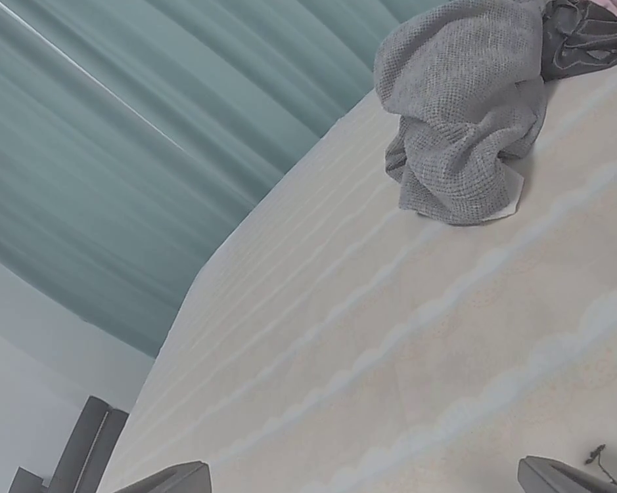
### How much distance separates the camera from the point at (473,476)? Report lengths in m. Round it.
Approximately 0.11 m.

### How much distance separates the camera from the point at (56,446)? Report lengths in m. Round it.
Approximately 1.72 m.

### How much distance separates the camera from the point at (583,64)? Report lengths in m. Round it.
Approximately 0.23 m.

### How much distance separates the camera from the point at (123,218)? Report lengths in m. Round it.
Approximately 1.77 m.

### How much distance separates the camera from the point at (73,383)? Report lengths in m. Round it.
Approximately 1.96 m.

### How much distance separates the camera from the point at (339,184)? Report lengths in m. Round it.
Approximately 0.58 m.

